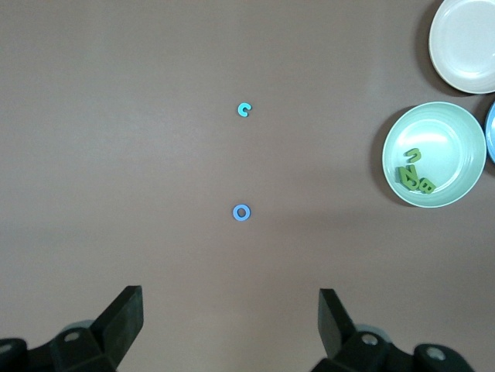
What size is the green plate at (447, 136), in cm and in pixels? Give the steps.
Physical size ~ 19.8 cm
Edges: (395, 193), (472, 116)
Size in pixels = sqrt((472 - 395)**2 + (193 - 116)**2) = 109 px
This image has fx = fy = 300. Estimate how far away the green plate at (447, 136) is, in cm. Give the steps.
Depth = focal length * physical size / size in pixels = 300 * 19.8 / 109 = 54.5 cm
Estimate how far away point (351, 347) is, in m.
0.101
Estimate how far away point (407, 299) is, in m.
0.622
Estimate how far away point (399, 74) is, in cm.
56.4
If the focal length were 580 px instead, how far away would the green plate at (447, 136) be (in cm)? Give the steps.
Depth = focal length * physical size / size in pixels = 580 * 19.8 / 109 = 105.4 cm
